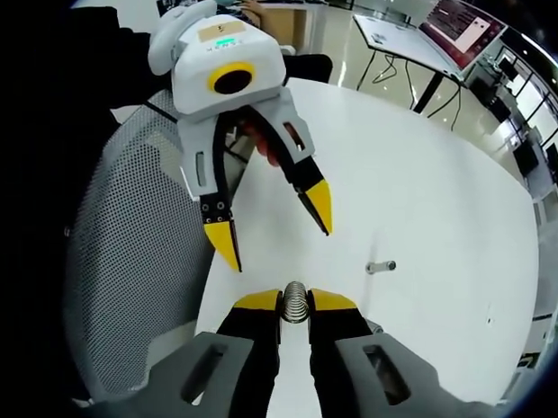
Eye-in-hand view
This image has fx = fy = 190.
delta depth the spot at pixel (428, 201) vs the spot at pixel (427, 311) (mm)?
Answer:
66 millimetres
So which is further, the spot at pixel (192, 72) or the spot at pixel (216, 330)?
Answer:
the spot at pixel (216, 330)
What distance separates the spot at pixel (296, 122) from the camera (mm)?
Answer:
144 millimetres
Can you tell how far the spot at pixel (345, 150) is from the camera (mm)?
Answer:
302 millimetres
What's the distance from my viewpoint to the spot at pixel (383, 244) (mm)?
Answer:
243 millimetres
